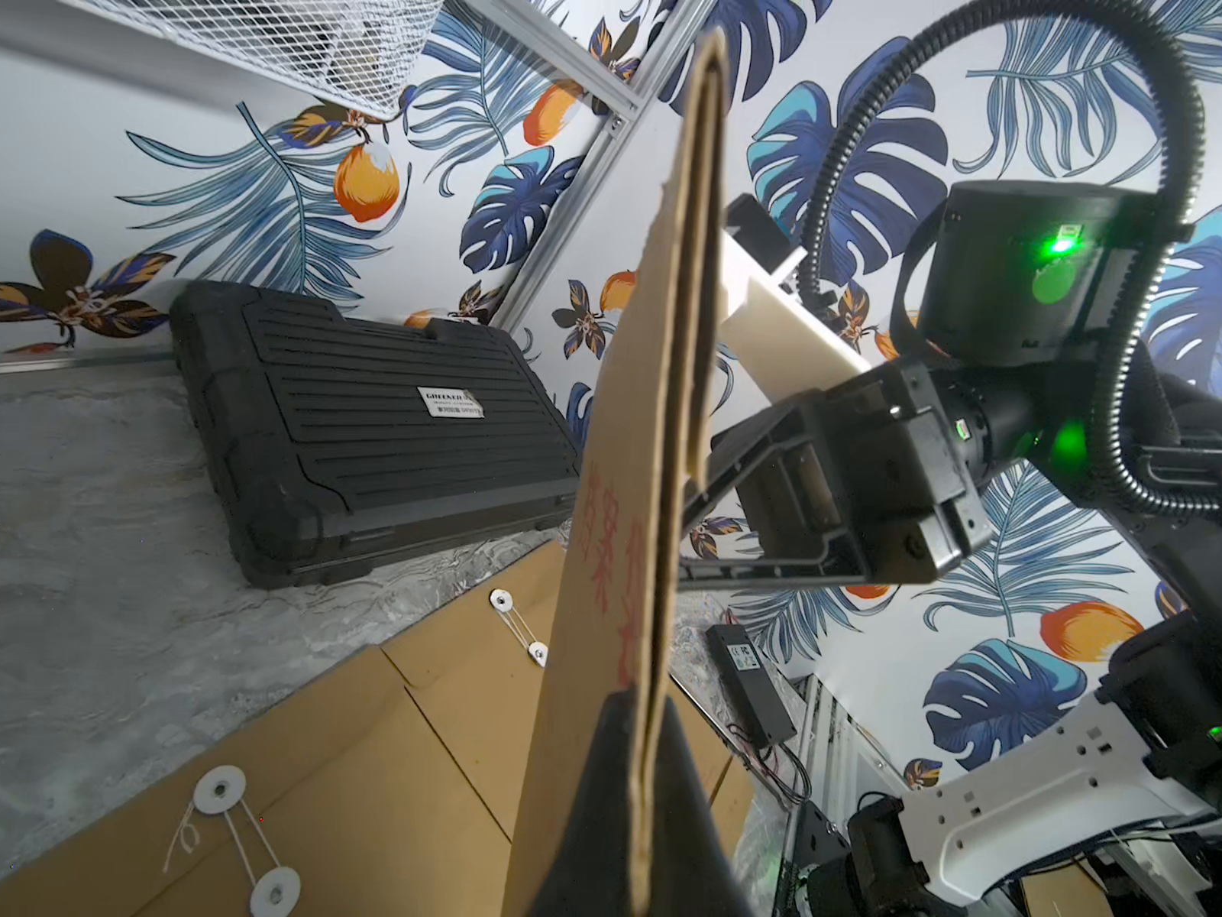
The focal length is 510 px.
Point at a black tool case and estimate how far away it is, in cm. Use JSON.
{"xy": [387, 441], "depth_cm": 46.4}
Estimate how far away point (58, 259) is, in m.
0.39
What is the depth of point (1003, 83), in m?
0.57
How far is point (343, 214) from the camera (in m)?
0.54
